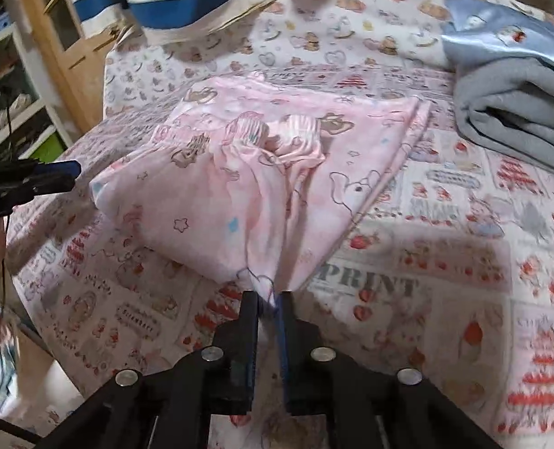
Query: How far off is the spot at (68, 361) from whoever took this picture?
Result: 0.138 m
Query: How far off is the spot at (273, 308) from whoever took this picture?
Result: 0.132 m
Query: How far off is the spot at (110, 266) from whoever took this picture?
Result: 0.186 m
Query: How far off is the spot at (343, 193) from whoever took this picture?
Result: 0.169 m
